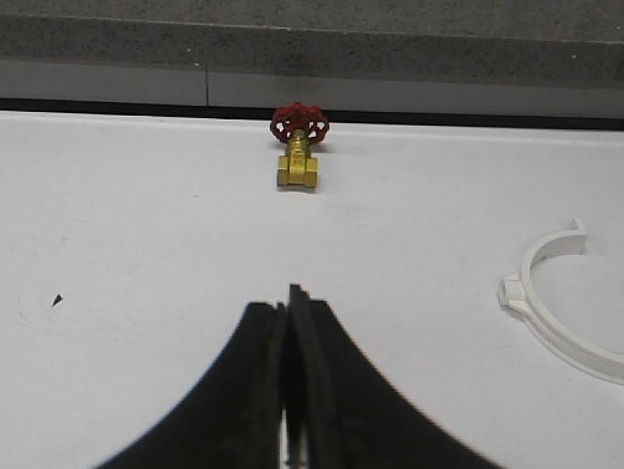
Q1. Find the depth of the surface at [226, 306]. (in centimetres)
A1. Somewhere near 41.5 centimetres.

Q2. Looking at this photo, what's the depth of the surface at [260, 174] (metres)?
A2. That's 0.523 metres.

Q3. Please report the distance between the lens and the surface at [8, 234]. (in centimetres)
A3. 44.7 centimetres from the camera.

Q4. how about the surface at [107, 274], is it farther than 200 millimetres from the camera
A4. Yes.

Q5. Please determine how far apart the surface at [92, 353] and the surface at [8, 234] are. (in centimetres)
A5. 13.4 centimetres or so.

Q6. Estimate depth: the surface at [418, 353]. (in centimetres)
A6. The camera is 40.1 centimetres from the surface at [418, 353].

